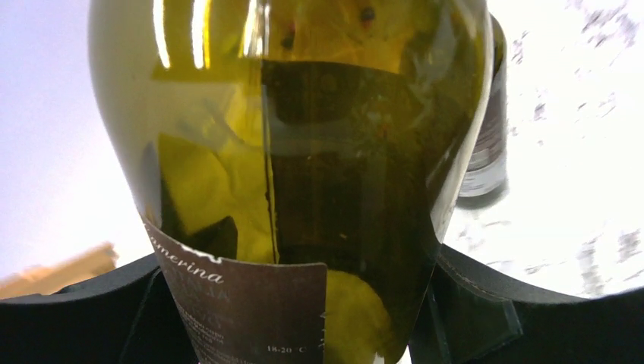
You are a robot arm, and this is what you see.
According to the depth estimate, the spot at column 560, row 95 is 37.7cm from the camera.
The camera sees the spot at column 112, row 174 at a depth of 57.2cm.
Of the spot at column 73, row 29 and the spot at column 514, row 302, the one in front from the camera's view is the spot at column 514, row 302.
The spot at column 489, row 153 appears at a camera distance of 27.4cm.
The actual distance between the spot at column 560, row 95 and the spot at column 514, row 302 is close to 42.0cm.
